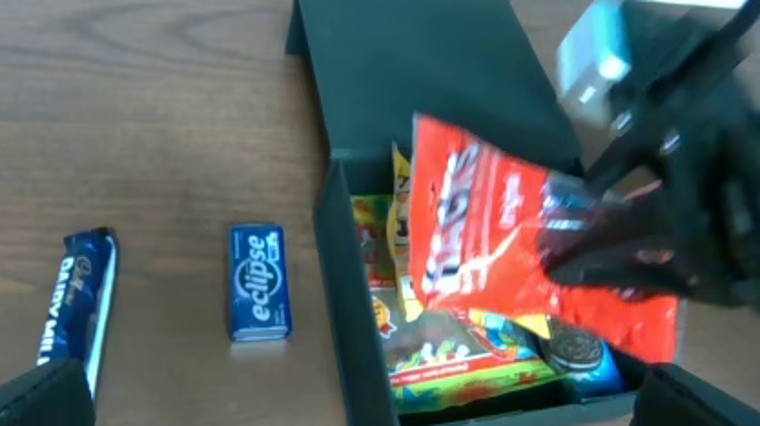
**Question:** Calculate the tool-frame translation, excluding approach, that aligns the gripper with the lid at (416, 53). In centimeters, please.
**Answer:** 5 cm right; 4 cm down

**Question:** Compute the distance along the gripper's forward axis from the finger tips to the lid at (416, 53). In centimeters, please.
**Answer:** 40 cm

